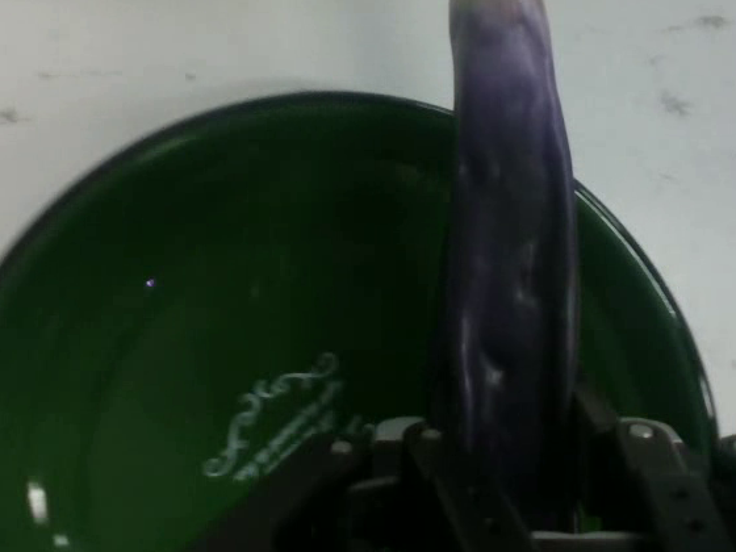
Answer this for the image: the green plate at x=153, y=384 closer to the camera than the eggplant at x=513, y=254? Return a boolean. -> False
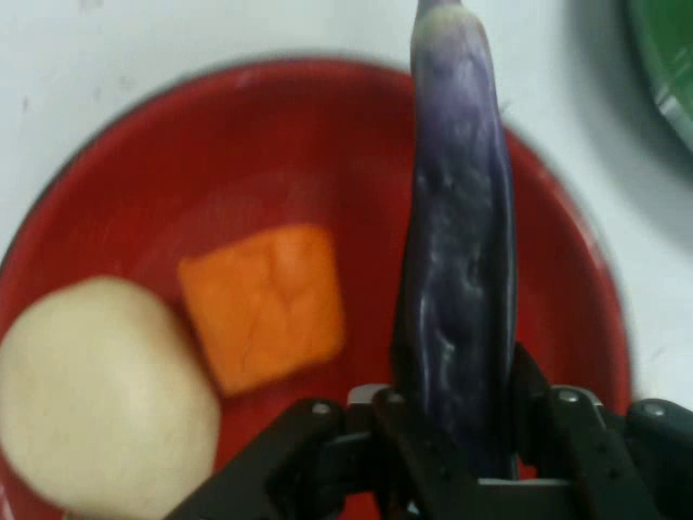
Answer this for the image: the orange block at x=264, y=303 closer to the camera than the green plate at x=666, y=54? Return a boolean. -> True
